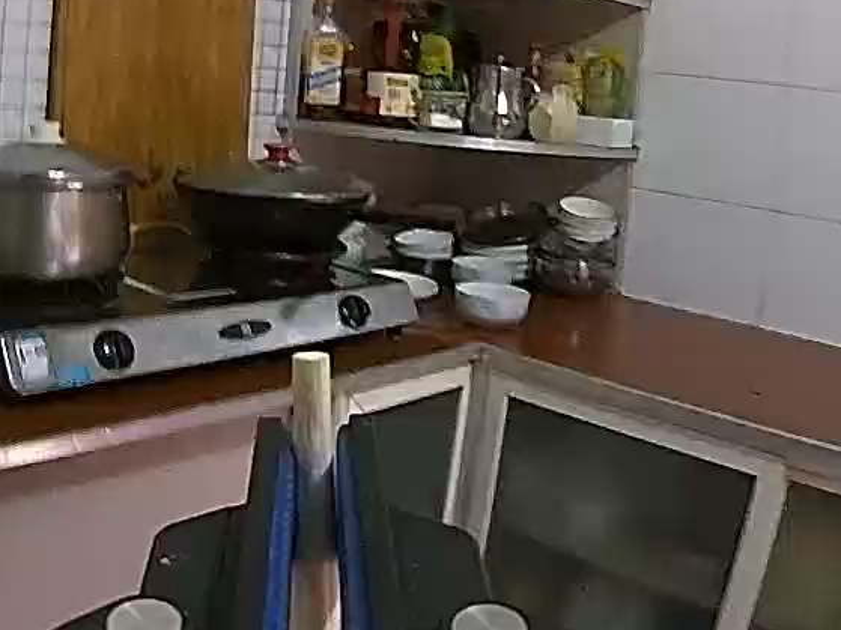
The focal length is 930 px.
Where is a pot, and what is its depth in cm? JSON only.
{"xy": [39, 214], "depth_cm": 115.1}
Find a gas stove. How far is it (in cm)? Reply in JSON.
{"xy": [181, 308], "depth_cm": 120.6}
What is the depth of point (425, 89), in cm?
184.7
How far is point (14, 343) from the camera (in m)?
1.022
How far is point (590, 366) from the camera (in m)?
1.418
